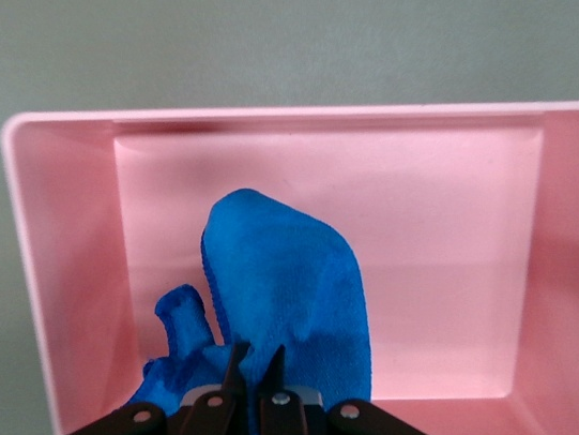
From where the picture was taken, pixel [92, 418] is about 0.262 m away.
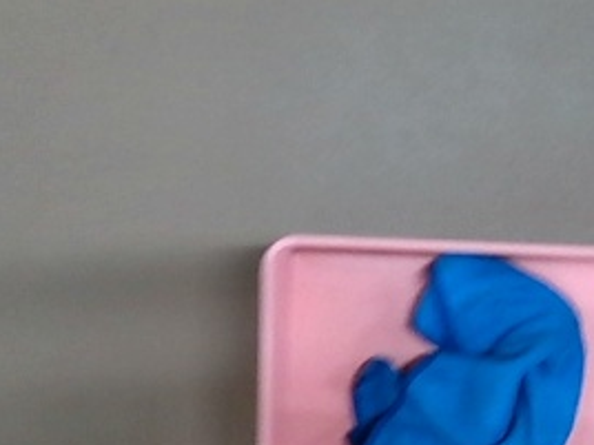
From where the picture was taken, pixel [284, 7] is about 0.509 m away.
